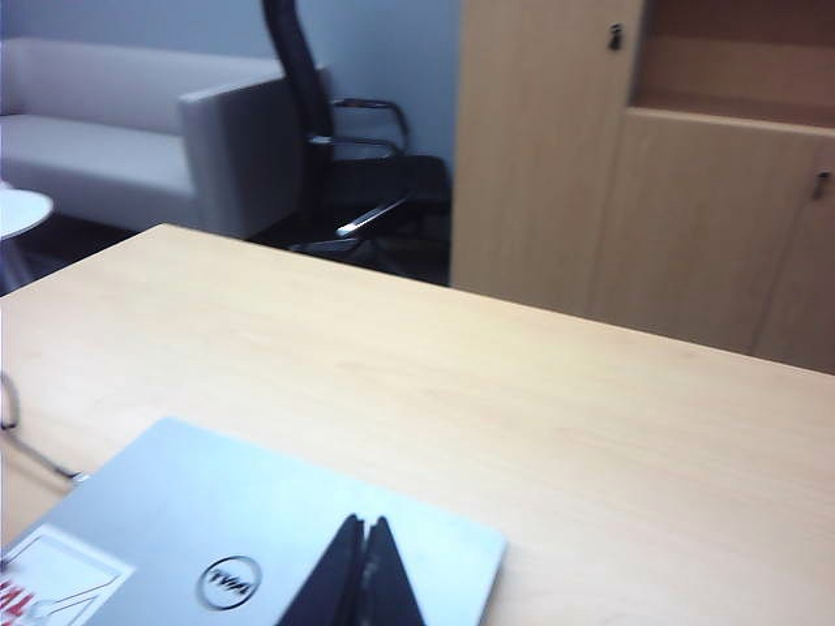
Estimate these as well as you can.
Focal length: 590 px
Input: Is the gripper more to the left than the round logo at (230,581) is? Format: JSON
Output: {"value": false}
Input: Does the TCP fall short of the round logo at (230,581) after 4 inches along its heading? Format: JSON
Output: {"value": true}
